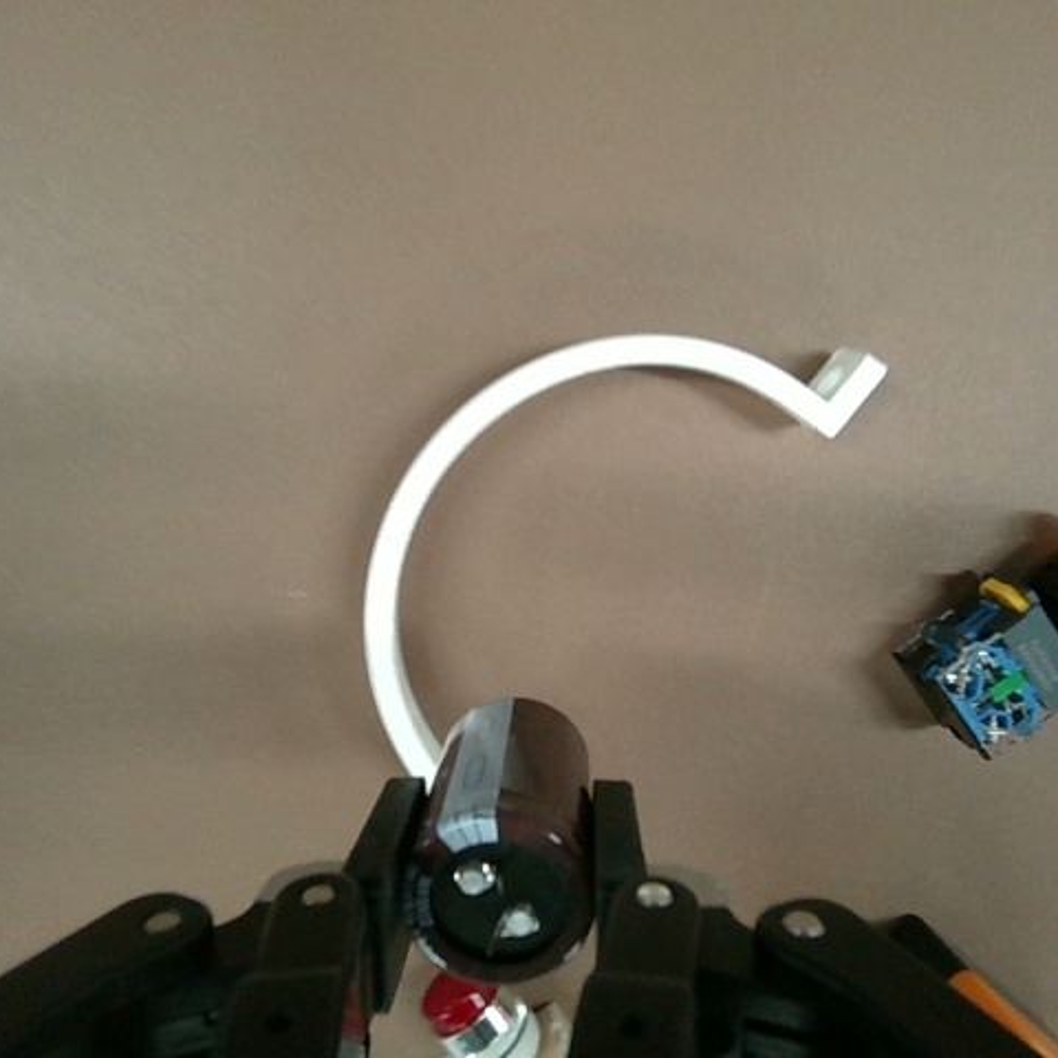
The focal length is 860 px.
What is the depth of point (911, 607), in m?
0.274
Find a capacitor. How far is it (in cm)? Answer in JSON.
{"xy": [505, 821], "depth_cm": 13.0}
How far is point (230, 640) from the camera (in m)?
0.251
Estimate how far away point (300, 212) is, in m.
0.237
